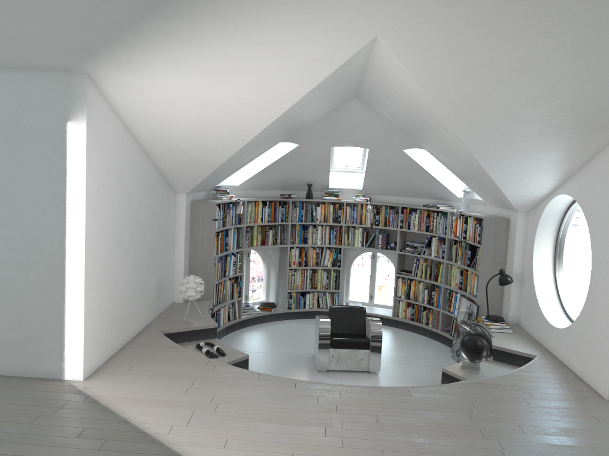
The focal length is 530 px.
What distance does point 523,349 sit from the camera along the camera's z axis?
6007mm

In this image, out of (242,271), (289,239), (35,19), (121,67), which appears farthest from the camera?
(289,239)

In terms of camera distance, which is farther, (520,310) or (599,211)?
(520,310)

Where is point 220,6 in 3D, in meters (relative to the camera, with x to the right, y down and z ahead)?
(-0.55, -1.45, 3.42)

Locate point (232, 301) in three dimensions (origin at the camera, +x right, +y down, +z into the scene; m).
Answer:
(-1.11, 1.12, 8.14)

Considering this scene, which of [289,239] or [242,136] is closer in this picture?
[242,136]

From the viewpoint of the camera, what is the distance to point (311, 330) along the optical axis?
8.52 m

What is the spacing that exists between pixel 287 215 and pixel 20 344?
16.0 ft

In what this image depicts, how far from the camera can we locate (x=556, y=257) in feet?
21.5

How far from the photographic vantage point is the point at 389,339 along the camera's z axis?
327 inches

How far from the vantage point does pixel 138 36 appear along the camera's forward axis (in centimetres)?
379

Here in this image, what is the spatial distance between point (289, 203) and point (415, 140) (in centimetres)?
260

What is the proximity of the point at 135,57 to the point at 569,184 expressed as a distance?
14.9ft

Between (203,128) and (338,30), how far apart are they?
202 centimetres

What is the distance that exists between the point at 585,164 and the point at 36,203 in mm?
5183

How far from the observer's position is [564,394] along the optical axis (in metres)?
4.85

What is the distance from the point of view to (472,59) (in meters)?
3.79

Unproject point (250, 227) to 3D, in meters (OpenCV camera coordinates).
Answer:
(-0.86, -0.01, 8.47)

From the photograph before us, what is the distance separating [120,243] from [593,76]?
14.3ft

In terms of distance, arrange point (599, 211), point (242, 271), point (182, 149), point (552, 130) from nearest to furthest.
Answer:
point (552, 130), point (599, 211), point (182, 149), point (242, 271)

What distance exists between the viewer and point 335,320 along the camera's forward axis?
7271 millimetres

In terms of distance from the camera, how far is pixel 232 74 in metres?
4.19

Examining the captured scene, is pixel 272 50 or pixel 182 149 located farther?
pixel 182 149
